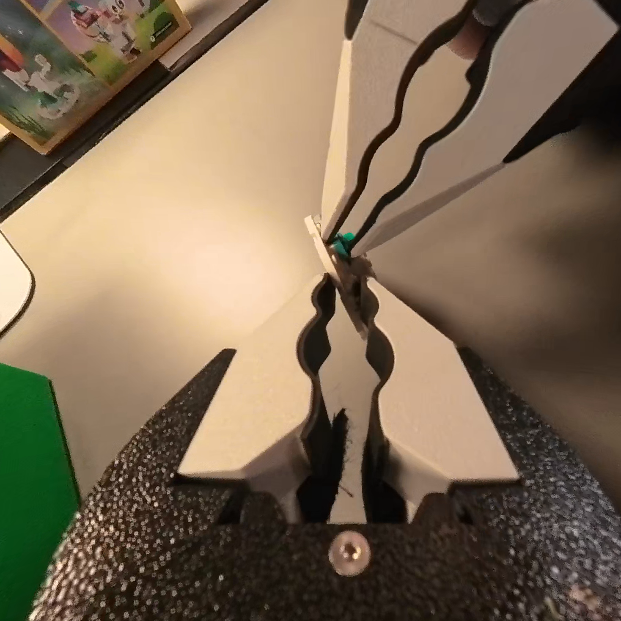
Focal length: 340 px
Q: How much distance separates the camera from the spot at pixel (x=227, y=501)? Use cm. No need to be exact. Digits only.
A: 6
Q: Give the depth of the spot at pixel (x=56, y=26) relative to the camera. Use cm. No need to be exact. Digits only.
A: 31
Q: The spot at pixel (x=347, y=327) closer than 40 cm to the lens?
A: yes
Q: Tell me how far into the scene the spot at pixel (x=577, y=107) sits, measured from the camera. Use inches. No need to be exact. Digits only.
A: 4
